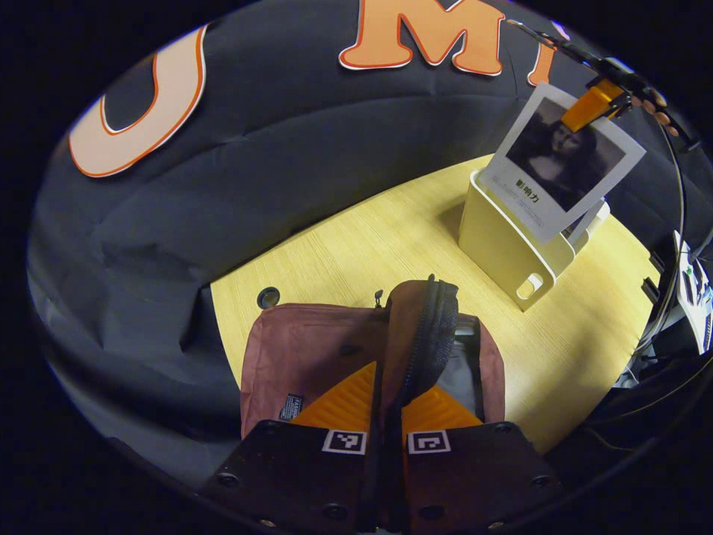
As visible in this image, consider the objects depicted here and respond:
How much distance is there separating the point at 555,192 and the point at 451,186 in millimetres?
407

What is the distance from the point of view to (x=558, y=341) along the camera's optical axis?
1.079 ft

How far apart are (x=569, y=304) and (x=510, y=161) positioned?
0.375 m

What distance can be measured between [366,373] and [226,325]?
488 millimetres

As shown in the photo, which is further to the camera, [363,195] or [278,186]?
[363,195]

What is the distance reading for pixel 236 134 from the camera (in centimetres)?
25.9

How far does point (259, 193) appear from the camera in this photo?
386mm

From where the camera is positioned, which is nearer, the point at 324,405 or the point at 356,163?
the point at 324,405

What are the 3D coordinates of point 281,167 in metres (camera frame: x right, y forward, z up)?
(-0.131, 0.361, 0.193)

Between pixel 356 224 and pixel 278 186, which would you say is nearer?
pixel 278 186

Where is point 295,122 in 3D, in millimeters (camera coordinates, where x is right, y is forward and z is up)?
(-99, 292, 249)

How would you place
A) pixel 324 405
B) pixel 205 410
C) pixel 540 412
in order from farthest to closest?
1. pixel 205 410
2. pixel 540 412
3. pixel 324 405

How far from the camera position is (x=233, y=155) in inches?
11.41

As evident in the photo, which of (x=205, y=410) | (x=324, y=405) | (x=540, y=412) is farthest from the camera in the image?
(x=205, y=410)

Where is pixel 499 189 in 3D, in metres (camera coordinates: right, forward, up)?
(0.234, 0.325, 0.152)

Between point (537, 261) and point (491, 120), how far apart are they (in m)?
0.495

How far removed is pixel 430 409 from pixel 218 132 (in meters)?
0.400

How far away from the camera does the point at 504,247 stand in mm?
344

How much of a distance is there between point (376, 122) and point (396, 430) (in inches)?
18.39

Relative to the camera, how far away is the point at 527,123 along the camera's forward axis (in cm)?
21.1

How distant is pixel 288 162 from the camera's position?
359 mm

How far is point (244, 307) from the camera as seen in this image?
0.508 m

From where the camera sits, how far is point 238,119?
9.40 inches
